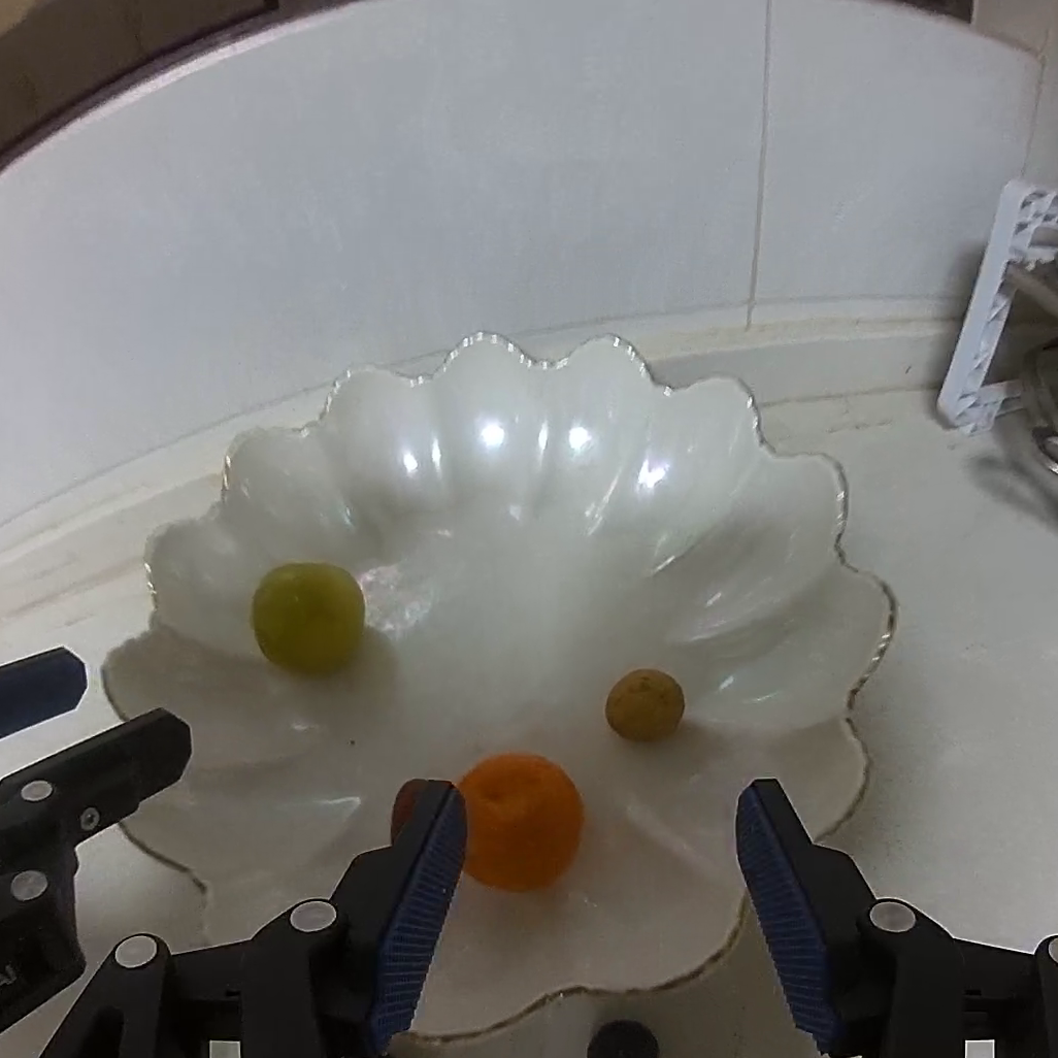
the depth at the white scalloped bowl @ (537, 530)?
roughly 296 millimetres
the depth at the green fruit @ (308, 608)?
roughly 229 millimetres
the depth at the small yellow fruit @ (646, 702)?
roughly 221 millimetres
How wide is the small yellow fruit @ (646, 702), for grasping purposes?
roughly 28 millimetres
